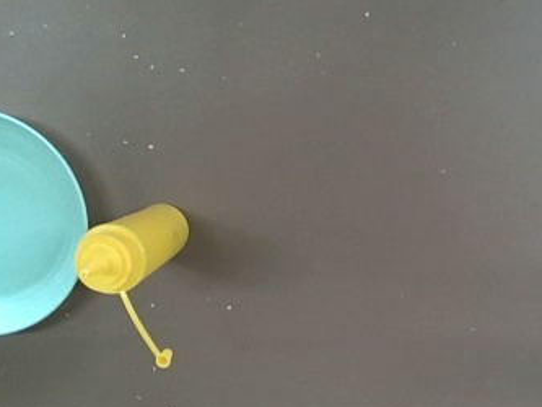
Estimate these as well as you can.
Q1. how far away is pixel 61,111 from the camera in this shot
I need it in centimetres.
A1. 56.0 centimetres

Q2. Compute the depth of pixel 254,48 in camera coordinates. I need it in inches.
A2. 21.2 inches

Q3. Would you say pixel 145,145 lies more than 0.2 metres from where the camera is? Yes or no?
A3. yes

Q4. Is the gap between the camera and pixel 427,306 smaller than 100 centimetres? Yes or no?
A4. yes

